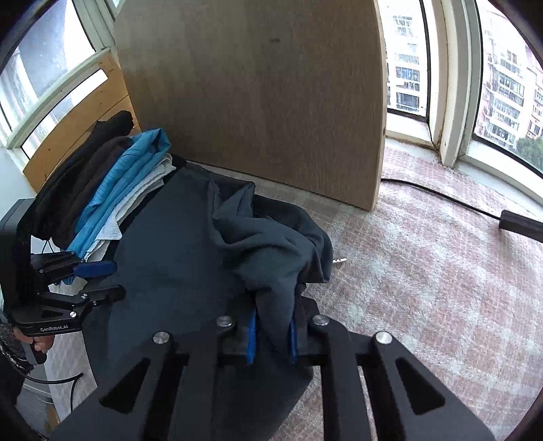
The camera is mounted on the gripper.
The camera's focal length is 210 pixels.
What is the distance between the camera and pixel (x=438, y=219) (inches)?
It's roughly 5.7 in from the lens.
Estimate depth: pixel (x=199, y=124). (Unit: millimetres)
Its depth is about 244 mm.
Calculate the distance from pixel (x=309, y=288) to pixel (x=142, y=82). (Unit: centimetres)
It's about 43.0 cm.
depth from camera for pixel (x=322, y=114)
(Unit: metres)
Depth: 0.141 m.
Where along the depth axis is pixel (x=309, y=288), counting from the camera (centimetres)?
Pixel (x=309, y=288) sits about 15.0 cm away.
